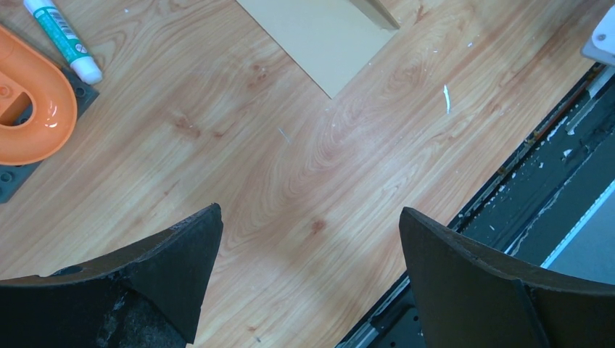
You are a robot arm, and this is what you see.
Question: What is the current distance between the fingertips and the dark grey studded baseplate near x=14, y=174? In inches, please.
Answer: approx. 11.3 in

